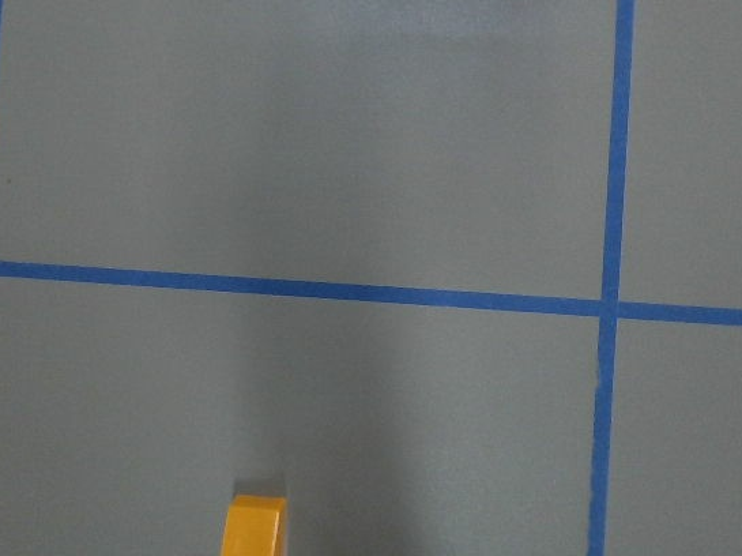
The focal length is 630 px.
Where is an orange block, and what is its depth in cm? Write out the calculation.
Pixel: (255, 529)
Endpoints: (226, 525), (285, 525)
Apparent size = 285 − 226 = 59 px
Real size ≈ 3.4 cm
Depth = focal length × real size ÷ apparent size = 630 × 3.4 ÷ 59 = 36.3 cm
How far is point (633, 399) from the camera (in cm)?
37.0
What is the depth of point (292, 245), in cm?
39.0
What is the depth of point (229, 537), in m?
0.359
